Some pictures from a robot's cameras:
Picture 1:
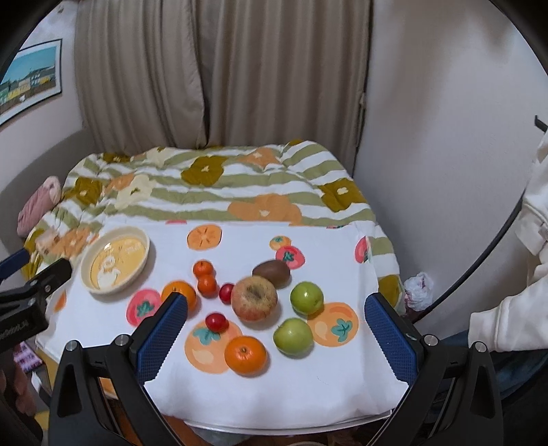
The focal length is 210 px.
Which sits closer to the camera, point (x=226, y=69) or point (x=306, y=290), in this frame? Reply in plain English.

Between point (x=226, y=69) and point (x=306, y=290), the one closer to the camera is point (x=306, y=290).

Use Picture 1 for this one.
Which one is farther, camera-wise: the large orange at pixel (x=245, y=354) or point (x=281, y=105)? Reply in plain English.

Looking at the large orange at pixel (x=245, y=354) and point (x=281, y=105), the one further back is point (x=281, y=105).

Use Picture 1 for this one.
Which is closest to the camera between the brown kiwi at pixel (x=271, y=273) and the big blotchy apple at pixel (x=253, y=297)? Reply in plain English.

Between the brown kiwi at pixel (x=271, y=273) and the big blotchy apple at pixel (x=253, y=297), the one that comes first in depth is the big blotchy apple.

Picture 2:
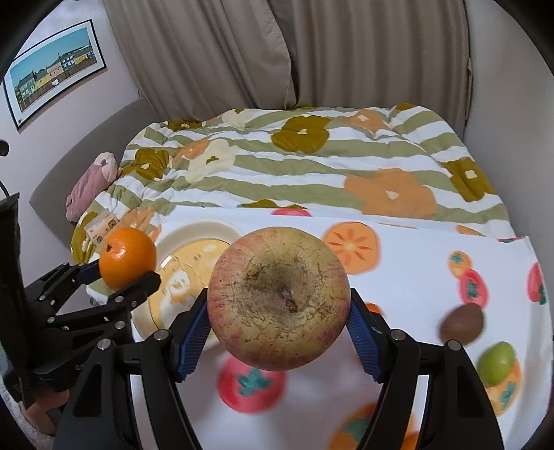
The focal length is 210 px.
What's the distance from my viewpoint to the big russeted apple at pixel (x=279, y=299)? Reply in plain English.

The estimated depth of the big russeted apple at pixel (x=279, y=299) from the camera is 82 millimetres.

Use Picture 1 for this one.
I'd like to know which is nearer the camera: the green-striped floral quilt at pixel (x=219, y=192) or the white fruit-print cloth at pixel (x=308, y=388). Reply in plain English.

Between the white fruit-print cloth at pixel (x=308, y=388) and the green-striped floral quilt at pixel (x=219, y=192), the nearer to the camera turns out to be the white fruit-print cloth.

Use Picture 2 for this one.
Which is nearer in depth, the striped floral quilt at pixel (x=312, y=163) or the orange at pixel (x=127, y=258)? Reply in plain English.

From the camera's viewpoint, the closer of the striped floral quilt at pixel (x=312, y=163) and the orange at pixel (x=127, y=258) is the orange.

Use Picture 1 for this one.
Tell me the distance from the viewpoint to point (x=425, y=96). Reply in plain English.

Relative to the camera, point (x=425, y=96) sits at a depth of 569 millimetres.

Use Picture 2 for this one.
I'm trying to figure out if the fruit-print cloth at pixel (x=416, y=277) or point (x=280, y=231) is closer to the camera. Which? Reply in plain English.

Between the fruit-print cloth at pixel (x=416, y=277) and point (x=280, y=231), the one more in the foreground is point (x=280, y=231).

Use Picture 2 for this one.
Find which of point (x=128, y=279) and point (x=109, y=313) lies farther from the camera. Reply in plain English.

Checking point (x=128, y=279) against point (x=109, y=313), the farther from the camera turns out to be point (x=128, y=279).

